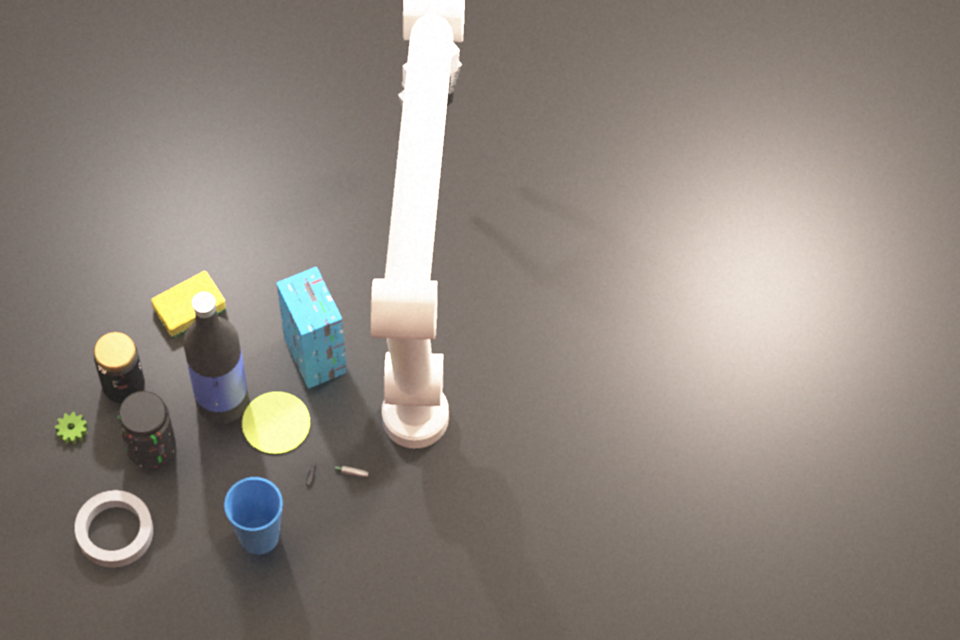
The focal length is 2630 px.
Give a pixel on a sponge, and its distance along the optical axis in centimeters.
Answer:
(180, 306), 378.6 centimeters

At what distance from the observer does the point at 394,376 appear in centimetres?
354.0

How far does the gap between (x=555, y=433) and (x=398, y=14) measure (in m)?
0.75

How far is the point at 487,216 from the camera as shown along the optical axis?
12.770 ft

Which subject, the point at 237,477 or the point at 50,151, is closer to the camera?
the point at 237,477

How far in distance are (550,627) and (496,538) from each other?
15.0 centimetres

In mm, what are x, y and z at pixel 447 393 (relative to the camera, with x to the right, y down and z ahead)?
(-46, 105, 3759)

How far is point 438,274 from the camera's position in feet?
12.62

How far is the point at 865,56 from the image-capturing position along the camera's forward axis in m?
4.02

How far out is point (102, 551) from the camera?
142.51 inches

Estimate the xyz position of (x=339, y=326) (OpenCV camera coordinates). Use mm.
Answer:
(-194, 9, 3638)

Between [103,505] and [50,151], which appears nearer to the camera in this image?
[103,505]

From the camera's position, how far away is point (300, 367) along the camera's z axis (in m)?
3.75

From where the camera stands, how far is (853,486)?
12.126ft

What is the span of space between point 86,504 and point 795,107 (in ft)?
4.01

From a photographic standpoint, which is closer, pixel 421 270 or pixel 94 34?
pixel 421 270

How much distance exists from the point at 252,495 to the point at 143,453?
17.0cm

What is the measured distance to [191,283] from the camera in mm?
3803
